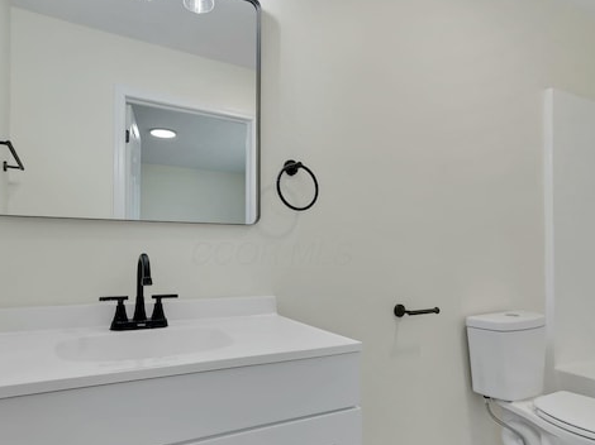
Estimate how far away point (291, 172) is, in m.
1.421
